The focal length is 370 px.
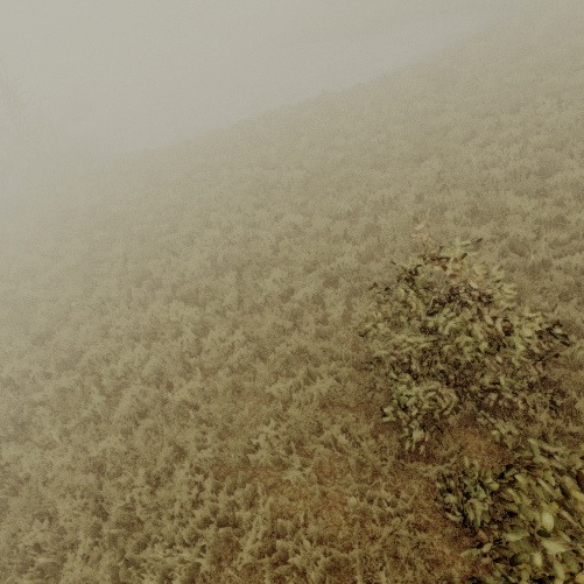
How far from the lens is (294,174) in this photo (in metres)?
11.3

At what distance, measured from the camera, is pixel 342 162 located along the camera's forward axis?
11975 millimetres

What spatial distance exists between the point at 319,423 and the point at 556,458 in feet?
10.8

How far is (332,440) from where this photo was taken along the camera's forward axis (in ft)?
18.6

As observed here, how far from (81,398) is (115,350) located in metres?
1.20

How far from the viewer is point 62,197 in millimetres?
16353

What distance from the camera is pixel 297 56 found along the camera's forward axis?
29154mm

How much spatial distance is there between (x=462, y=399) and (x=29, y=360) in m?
8.99

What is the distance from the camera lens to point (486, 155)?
32.1 ft

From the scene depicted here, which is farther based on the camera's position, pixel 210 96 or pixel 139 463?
pixel 210 96

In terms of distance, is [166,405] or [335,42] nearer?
[166,405]

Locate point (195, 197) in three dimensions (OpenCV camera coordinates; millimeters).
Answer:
(-3435, -3341, 12746)

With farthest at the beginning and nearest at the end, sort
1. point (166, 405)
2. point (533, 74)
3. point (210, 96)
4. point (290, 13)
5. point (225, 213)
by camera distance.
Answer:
point (290, 13) > point (210, 96) > point (533, 74) > point (225, 213) > point (166, 405)

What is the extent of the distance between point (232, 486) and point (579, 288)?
251 inches

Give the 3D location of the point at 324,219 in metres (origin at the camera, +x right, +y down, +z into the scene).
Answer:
(0.77, -1.81, 9.23)

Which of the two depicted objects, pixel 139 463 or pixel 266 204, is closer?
pixel 139 463

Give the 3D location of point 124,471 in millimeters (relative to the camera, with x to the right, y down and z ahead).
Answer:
(-2562, 2708, 5623)

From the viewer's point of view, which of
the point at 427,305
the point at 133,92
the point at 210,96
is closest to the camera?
the point at 427,305

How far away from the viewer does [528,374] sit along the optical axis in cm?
550

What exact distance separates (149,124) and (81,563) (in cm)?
2761

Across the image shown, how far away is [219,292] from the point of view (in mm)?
8448

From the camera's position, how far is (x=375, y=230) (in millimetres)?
9083
